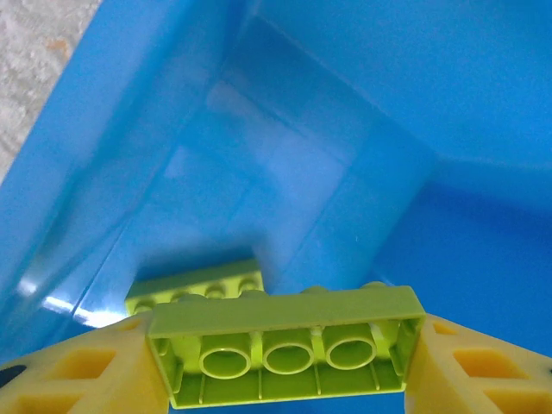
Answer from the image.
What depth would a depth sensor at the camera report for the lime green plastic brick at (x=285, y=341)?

approximately 7.6 centimetres

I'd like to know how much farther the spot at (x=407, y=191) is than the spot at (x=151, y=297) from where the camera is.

approximately 3.3 centimetres

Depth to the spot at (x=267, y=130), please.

approximately 16.8 centimetres

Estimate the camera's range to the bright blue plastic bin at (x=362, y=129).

approximately 17.8 centimetres

